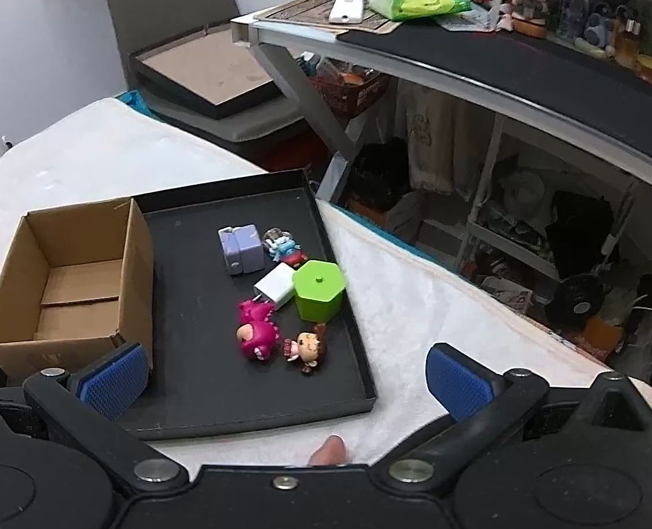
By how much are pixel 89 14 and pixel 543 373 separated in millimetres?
1854

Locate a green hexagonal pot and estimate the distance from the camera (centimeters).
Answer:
(318,290), 41.7 centimeters

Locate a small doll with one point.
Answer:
(307,348)

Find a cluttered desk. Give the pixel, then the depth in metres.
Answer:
(506, 50), 0.442 metres

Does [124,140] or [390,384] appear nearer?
[390,384]

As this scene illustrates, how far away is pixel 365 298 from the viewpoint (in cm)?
45.8

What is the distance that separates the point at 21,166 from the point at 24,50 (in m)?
0.99

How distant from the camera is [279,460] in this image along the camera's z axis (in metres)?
0.34

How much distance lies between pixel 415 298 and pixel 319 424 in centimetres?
17.0

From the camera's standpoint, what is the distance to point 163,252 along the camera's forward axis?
19.63 inches

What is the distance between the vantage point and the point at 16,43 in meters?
1.15

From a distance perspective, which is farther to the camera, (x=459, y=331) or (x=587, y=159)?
(x=587, y=159)

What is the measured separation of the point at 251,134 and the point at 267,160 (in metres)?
0.11

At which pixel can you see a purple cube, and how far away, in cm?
(240, 249), 45.4 cm

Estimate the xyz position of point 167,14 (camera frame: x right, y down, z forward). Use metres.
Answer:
(-0.374, -0.606, 0.875)

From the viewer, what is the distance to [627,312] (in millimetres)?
633

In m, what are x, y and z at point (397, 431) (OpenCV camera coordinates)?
(0.064, 0.146, 0.359)

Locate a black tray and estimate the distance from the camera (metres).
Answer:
(250, 410), 0.372 metres

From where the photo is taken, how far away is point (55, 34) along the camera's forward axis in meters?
1.26

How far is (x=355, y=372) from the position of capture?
0.40 meters

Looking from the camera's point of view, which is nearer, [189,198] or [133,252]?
[133,252]

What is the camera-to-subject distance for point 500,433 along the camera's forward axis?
6.8 cm

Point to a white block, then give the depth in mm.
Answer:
[276,284], 452 mm
